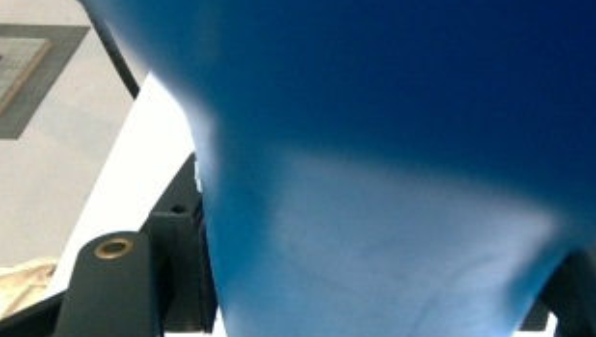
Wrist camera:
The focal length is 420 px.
* **far object the surface at (326, 174) vs the surface at (27, 2):** the surface at (27, 2)
* **the surface at (193, 228) camera distance:** 0.074 m
* **true distance the surface at (189, 249) to the surface at (326, 174):** 0.035 m
* **the surface at (506, 259) z-depth:** 0.060 m
* **the surface at (446, 314) z distance from camera:** 0.066 m
* **the surface at (193, 228) → the surface at (446, 314) length:** 0.044 m
